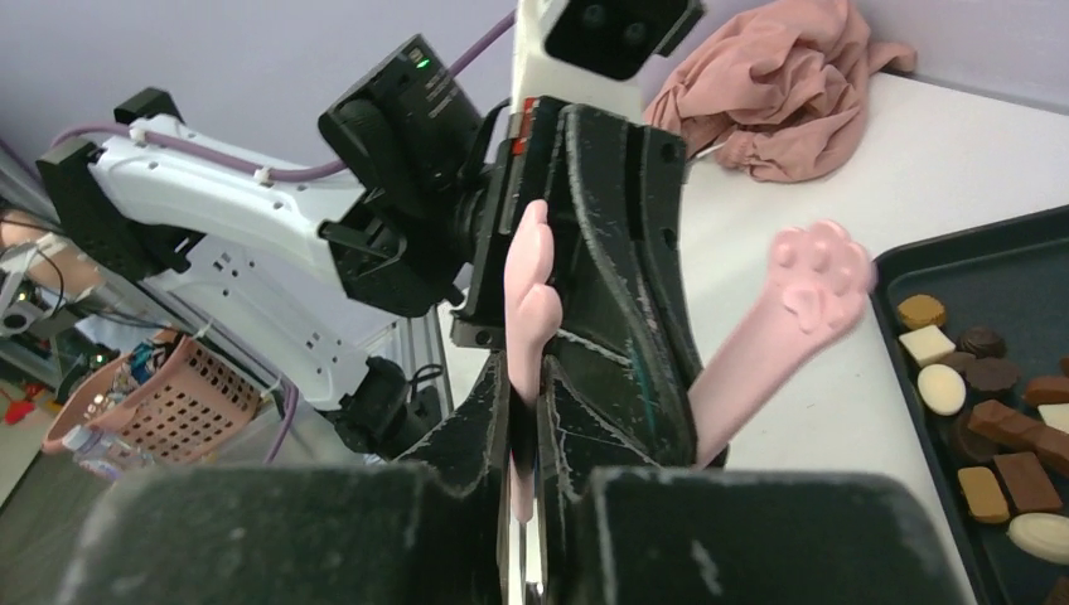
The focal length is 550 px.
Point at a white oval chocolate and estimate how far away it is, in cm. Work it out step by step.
Location: (941, 383)
Opposite edges: (942, 364), (942, 415)
Span in the image = 415 - 364 = 51 px
Real span ≈ 3.9 cm
Depth = focal length * real span / span in the image = 550 * 3.9 / 51 = 42.1 cm
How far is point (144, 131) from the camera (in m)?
0.355
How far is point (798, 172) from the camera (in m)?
0.629
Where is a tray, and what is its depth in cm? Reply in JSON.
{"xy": [992, 270], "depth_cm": 45.1}
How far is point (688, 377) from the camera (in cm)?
15.8
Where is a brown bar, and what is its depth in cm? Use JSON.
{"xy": [1034, 494], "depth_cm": 32.5}
